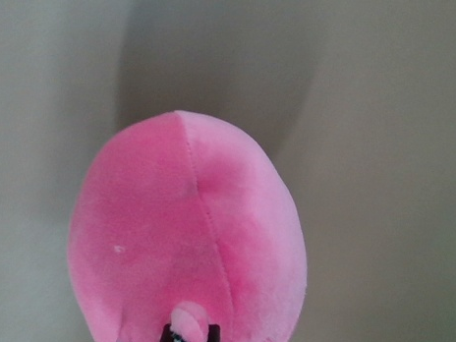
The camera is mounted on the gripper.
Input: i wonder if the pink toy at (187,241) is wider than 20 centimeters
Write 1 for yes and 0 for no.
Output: 0
